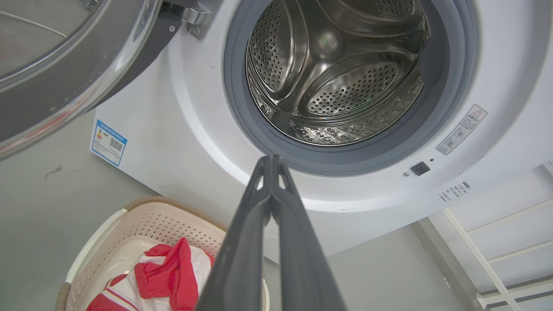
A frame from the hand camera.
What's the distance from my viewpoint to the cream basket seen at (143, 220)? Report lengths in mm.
425

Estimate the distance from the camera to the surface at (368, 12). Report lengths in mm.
557

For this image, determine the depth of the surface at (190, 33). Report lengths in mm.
306

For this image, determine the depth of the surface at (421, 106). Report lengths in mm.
335

